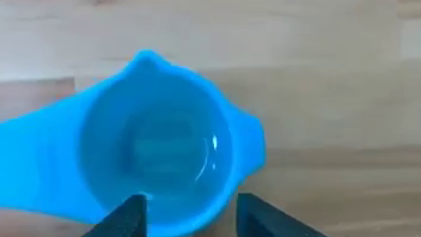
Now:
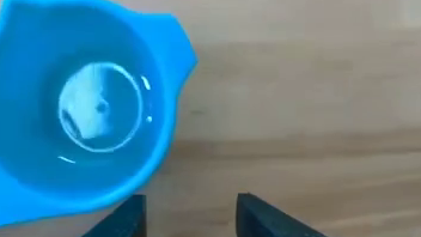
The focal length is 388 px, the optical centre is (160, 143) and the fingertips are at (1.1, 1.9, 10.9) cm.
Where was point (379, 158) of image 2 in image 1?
[383, 171]
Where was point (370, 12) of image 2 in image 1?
[375, 46]
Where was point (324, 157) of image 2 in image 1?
[333, 167]
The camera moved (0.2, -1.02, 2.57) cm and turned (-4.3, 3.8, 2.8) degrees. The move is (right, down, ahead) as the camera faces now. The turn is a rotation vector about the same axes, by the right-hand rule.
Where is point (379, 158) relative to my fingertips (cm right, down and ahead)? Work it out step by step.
In image 1: (383, 171)
Lens distortion: small
Corrected for the turn = (383, 171) rotated by (4.3, -3.8, -2.8) degrees = (350, 131)
Disparity in x = 350 - 379 = -29 px
Pixels from centre = 350 - 160 = 190 px
Depth = (focal length * move right - pixels from centre * move ahead) / disparity = (388 * 0.2 - 190 * 2.57) / (-29) = (77.6 - 488.3) / (-29) = -410.7 / (-29) = 14.2 cm
Right of the camera = (x - centre x) * depth / focal length = (379 - 160) * 14.2 / 388 = 8.0 cm
Down from the camera = (y - centre y) * depth / focal length = (158 - 143) * 14.2 / 388 = 0.5 cm
From the fingertips = (right, down, depth) - fingertips = (8.0, 0.5, 14.2) - (1.1, 1.9, 10.9) = (6.9, -1.4, 3.3) cm
Between the fingers? no
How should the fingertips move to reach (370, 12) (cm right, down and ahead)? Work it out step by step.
In image 1: (375, 46)
Lens distortion: small
Corrected for the turn = (375, 46) rotated by (4.3, -3.8, -2.8) degrees = (341, 8)
Disparity in x = 341 - 370 = -29 px
Pixels from centre = 341 - 160 = 181 px
Depth = (focal length * move right - pixels from centre * move ahead) / disparity = (388 * 0.2 - 181 * 2.57) / (-29) = (77.6 - 465.17) / (-29) = -387.57 / (-29) = 13.4 cm
Right of the camera = (x - centre x) * depth / focal length = (370 - 160) * 13.4 / 388 = 7.3 cm
Down from the camera = (y - centre y) * depth / focal length = (12 - 143) * 13.4 / 388 = -4.5 cm
From the fingertips = (right, down, depth) - fingertips = (7.3, -4.5, 13.4) - (1.1, 1.9, 10.9) = (6.2, -6.4, 2.5) cm
Between the fingers? no
